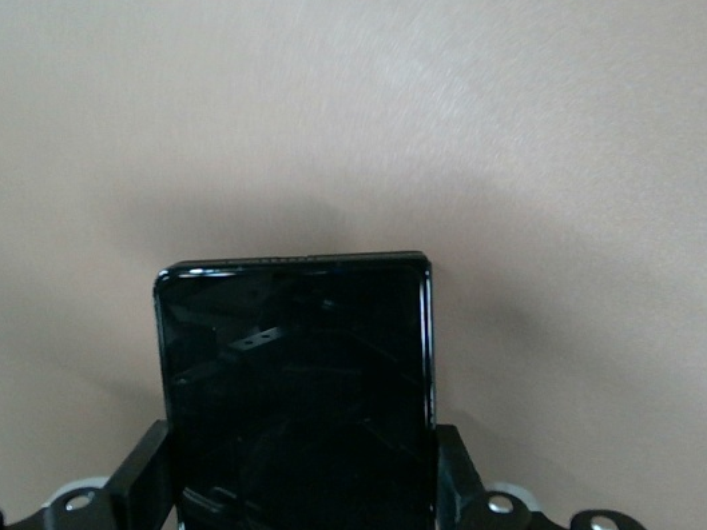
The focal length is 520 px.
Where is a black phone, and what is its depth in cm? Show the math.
Pixel: (297, 358)
Opposite edges: (168, 415), (433, 406)
Span in the image = sqrt((433 - 168)^2 + (415 - 406)^2) = 265 px
Real span: about 6.9 cm
Distance from the camera = focal length * real span / span in the image = 520 * 6.9 / 265 = 13.5 cm
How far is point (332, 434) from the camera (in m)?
0.132
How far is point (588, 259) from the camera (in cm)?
16.0
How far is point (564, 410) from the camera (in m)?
0.169
